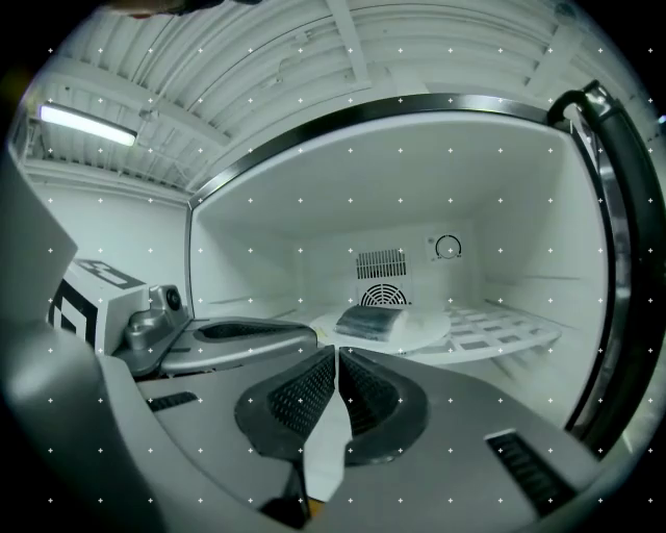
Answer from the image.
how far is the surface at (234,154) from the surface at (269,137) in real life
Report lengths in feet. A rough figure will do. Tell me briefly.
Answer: About 2 feet apart.
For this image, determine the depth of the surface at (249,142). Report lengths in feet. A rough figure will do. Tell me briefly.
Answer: Looks like 6 feet.
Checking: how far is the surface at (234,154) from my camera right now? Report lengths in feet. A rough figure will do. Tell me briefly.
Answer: 6 feet, roughly.
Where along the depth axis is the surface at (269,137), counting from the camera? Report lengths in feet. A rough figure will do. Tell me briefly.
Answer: Roughly 6 feet from the viewpoint.
